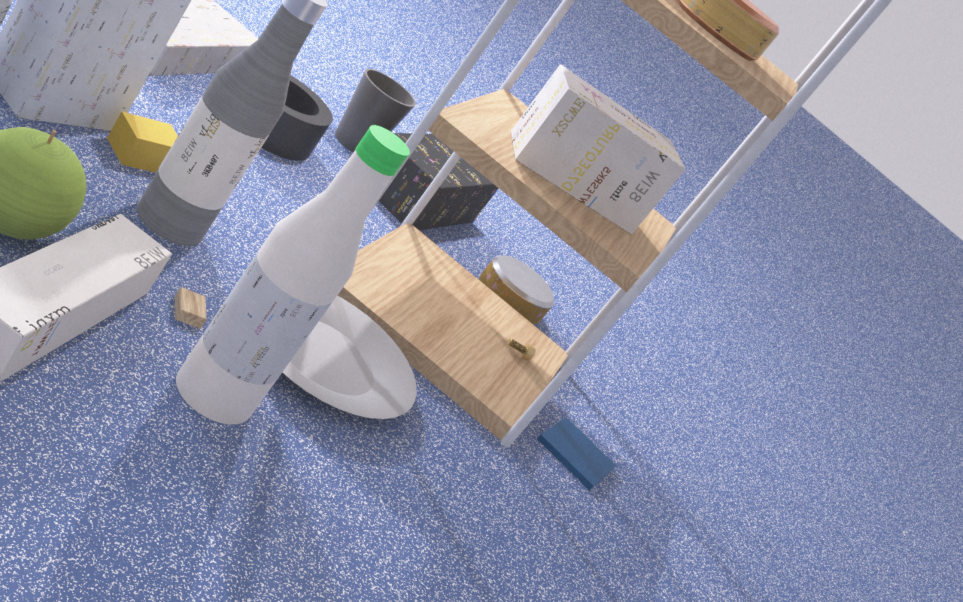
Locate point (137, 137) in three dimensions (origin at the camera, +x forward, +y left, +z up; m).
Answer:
(0.952, 0.295, 0.140)

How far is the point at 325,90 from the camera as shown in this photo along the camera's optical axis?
4.653 feet

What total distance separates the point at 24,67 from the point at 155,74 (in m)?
0.235

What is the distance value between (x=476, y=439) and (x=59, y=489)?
1.338 ft

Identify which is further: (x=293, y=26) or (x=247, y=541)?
(x=293, y=26)

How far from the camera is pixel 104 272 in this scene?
2.461 feet

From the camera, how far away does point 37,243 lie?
2.636 ft

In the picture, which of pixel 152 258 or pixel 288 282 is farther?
pixel 152 258

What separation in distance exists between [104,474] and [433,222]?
2.142ft

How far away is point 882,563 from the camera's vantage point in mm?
1327

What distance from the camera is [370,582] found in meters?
0.738

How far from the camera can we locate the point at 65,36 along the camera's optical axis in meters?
0.889

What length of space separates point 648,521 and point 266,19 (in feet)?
2.829

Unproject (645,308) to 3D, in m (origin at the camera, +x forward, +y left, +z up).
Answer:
(1.523, -0.225, -0.011)

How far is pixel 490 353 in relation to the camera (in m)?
1.077

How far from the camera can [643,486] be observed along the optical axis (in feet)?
3.597

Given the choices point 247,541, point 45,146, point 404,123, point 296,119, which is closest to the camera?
point 247,541
